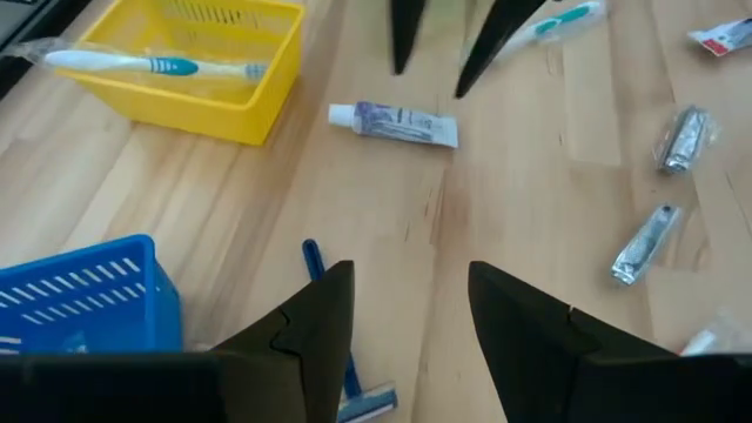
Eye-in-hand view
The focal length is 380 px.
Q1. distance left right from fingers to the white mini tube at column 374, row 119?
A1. Probably 1.5cm to the left.

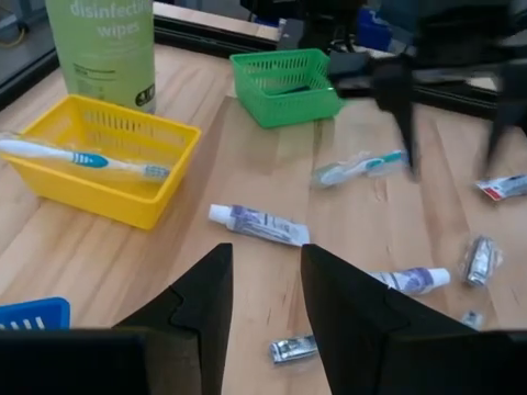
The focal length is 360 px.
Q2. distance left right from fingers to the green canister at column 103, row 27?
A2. Probably 14.4cm to the left.

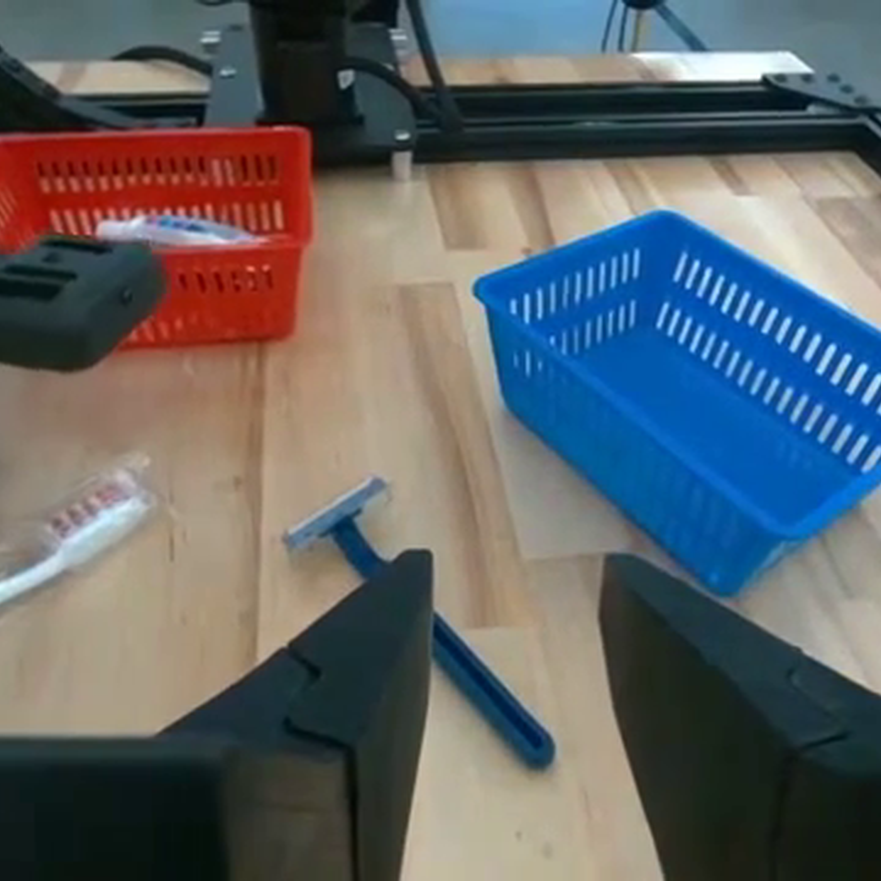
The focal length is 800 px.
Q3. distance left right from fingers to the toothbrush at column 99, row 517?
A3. Probably 13.7cm to the left.

